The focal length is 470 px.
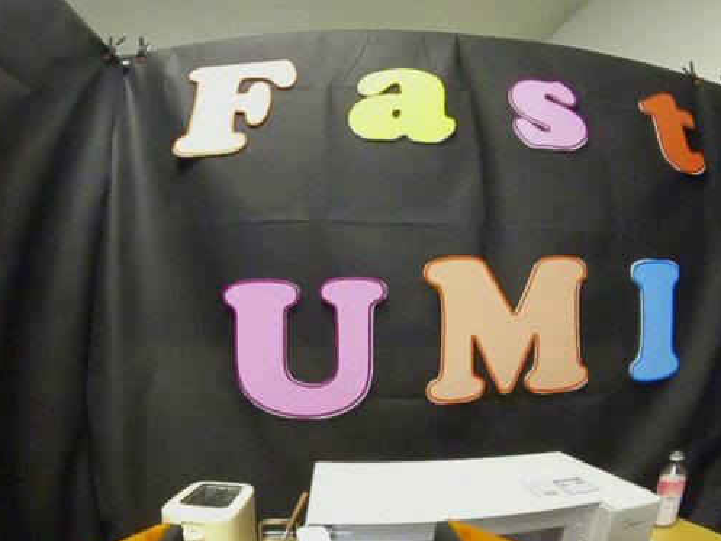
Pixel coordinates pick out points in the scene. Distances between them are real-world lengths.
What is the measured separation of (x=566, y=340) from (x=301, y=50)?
0.933 m

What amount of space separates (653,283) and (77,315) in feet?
3.862

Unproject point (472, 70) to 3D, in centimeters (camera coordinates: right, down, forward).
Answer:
(27.2, -53.7, 98.0)

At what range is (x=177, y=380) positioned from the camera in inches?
32.11

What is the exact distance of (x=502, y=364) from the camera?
31.67 inches

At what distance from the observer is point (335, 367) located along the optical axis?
32.32 inches

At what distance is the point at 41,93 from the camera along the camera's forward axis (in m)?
0.665

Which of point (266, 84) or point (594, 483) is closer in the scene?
point (594, 483)

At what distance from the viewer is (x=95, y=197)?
852 mm

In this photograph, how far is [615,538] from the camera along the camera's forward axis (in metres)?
0.355

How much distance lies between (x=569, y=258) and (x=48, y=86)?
1.084 meters

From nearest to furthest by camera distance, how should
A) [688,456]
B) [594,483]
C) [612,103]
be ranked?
[594,483] → [688,456] → [612,103]

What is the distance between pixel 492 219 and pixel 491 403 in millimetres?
397

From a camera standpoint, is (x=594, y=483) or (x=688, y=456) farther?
(x=688, y=456)

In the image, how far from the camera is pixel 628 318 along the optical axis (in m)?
0.835

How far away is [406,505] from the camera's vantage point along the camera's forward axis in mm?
424

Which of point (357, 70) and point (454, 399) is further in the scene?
point (357, 70)

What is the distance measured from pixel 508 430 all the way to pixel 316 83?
0.911 m

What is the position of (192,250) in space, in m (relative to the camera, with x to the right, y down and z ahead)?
(-0.332, -0.051, 0.878)

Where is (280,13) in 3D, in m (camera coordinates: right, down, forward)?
(-0.349, -1.495, 1.998)

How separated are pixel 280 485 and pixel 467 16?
8.299ft

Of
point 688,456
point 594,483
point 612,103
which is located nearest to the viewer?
point 594,483

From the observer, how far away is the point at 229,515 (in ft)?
1.775
